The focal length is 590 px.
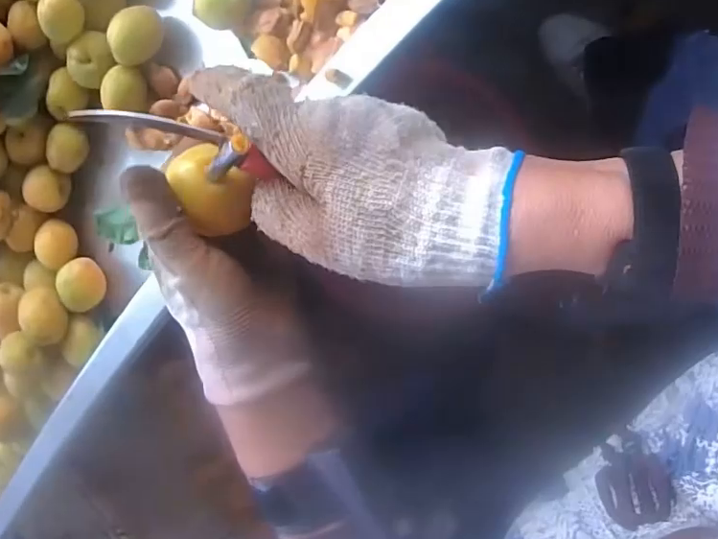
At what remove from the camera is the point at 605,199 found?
0.712 ft

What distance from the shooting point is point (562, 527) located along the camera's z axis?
0.817 ft

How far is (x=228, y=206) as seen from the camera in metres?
0.279

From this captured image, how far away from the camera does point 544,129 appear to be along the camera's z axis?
0.617 meters

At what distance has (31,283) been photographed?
1.577ft

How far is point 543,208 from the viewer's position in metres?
0.223

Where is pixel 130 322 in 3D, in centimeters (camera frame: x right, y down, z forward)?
(-17.4, 4.4, 42.6)

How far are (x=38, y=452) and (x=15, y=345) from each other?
129mm

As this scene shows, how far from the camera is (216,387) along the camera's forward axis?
292 millimetres

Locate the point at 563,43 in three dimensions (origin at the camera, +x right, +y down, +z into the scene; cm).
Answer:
(23.7, -26.3, 62.4)

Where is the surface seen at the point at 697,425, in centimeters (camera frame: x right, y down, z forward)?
(14.8, 7.7, 23.0)

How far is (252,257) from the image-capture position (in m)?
0.316

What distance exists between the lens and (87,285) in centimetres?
46.4
